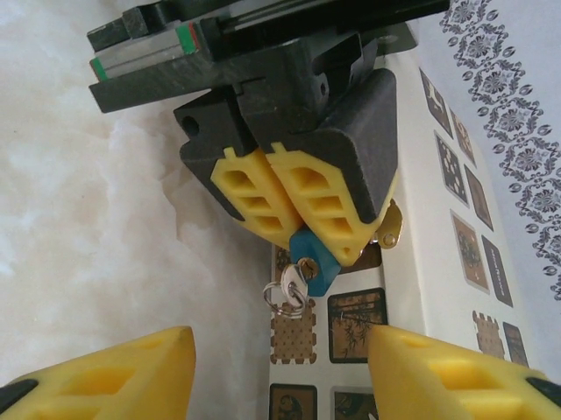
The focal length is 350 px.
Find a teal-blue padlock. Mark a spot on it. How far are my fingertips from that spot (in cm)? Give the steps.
Where the fingertips would meet: pixel (283, 343), depth ≈ 9.3 cm
Teal-blue padlock: pixel (307, 245), depth ≈ 12.1 cm
Ahead = object depth - fingertip depth = 12.1 - 9.3 = 2.8 cm
Right of the fingertips ≈ 0.9 cm
Down from the fingertips ≈ -2.4 cm
Distance = sqrt(ahead^2 + right^2 + down^2) = sqrt(2.8^2 + 0.9^2 + (-2.4)^2) = 3.8 cm
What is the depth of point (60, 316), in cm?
14.1
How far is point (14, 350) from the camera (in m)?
0.129
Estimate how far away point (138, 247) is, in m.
0.171
